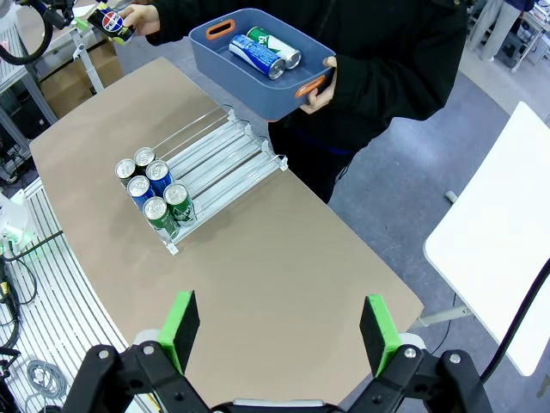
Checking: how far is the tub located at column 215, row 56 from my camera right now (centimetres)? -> Approx. 54.9 cm
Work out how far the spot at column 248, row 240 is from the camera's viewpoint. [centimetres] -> Approx. 73.7 cm
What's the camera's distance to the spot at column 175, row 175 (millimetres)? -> Approx. 792 mm
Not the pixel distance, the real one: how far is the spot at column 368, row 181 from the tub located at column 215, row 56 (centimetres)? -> Approx. 152.1 cm
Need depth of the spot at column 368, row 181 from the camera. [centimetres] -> Approx. 188.9 cm
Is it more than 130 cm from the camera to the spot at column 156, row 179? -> No
